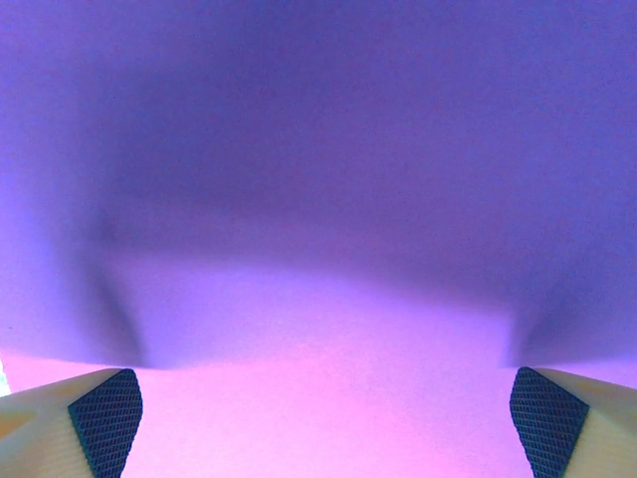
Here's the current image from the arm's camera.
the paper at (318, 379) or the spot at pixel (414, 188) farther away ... The paper at (318, 379).
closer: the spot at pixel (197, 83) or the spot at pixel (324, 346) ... The spot at pixel (197, 83).
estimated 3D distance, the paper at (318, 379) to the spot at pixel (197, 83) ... 77 mm.
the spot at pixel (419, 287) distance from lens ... 92 mm.
